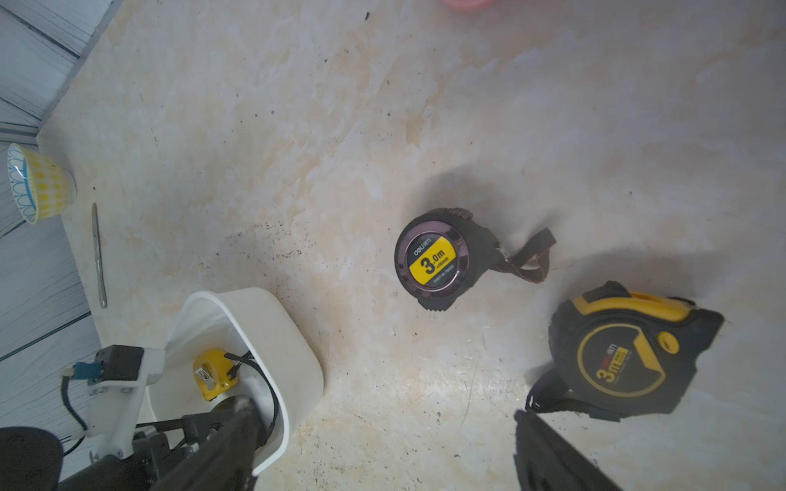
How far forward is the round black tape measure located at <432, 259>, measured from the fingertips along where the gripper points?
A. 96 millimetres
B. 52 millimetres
A. 96 millimetres
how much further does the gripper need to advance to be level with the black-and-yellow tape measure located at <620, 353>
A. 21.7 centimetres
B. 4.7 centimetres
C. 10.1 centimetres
B. 4.7 centimetres
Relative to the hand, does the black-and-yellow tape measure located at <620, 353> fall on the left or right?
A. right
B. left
A. right
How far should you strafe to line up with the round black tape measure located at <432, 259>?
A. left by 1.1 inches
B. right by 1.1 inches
B. right by 1.1 inches
